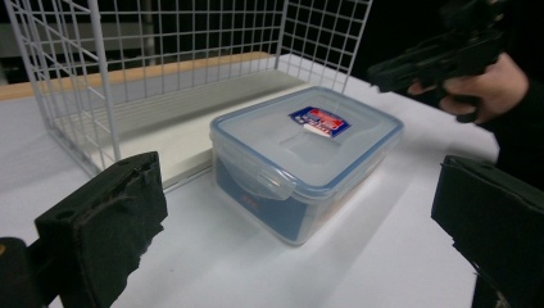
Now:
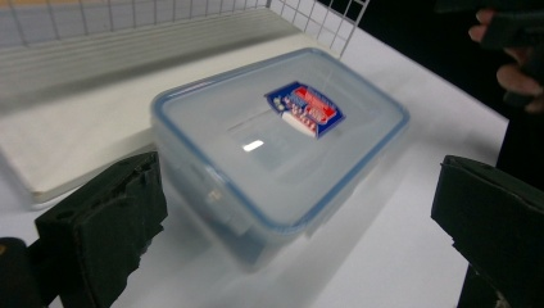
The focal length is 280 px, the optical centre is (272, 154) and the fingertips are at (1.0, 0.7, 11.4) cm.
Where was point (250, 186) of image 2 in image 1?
[289, 165]
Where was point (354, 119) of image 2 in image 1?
[358, 127]
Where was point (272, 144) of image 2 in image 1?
[299, 142]
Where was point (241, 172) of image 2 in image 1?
[280, 158]
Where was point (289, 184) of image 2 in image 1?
[317, 164]
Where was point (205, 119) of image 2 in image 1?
[249, 130]
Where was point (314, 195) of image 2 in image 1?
[336, 170]
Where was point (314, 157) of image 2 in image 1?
[332, 148]
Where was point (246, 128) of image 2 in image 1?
[279, 134]
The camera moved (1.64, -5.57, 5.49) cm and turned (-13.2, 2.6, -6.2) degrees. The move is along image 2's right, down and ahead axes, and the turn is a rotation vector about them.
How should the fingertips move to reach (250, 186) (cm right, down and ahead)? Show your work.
In image 1: (289, 165)
Lens distortion: small
Corrected for the turn = (289, 165) rotated by (13.2, -2.6, 6.2) degrees = (279, 101)
Shift in y = 101 - 186 = -85 px
Pixels from centre = 101 - 154 = -53 px
Depth = (focal length · move down - pixels from centre · move ahead) / shift = (280 · (-5.57) - (-53) · 5.49) / (-85) = (-1559.6 - (-290.97)) / (-85) = -1268.63 / (-85) = 14.9 cm
Right of the camera = (x - centre x) · depth / focal length = (250 - 272) · 14.9 / 280 = -1.2 cm
Down from the camera = (y - centre y) · depth / focal length = (186 - 154) · 14.9 / 280 = 1.7 cm
From the fingertips = (right, down, depth) - fingertips = (-1.2, 1.7, 14.9) - (1.0, 0.7, 11.4) = (-2.2, 1.0, 3.5) cm
If I closed now, would that point be between the fingertips? no
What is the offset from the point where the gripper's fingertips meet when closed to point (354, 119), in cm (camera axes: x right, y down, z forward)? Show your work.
In image 1: (358, 127)
Lens distortion: small
Corrected for the turn = (358, 127) rotated by (13.2, -2.6, 6.2) degrees = (354, 69)
Shift in y = 69 - 119 = -50 px
Pixels from centre = 69 - 154 = -85 px
Depth = (focal length · move down - pixels from centre · move ahead) / shift = (280 · (-5.57) - (-85) · 5.49) / (-50) = (-1559.6 - (-466.65)) / (-50) = -1092.95 / (-50) = 21.9 cm
Right of the camera = (x - centre x) · depth / focal length = (354 - 272) · 21.9 / 280 = 6.4 cm
Down from the camera = (y - centre y) · depth / focal length = (119 - 154) · 21.9 / 280 = -2.7 cm
From the fingertips = (right, down, depth) - fingertips = (6.4, -2.7, 21.9) - (1.0, 0.7, 11.4) = (5.4, -3.4, 10.5) cm
If I closed now, would that point be between the fingertips? no
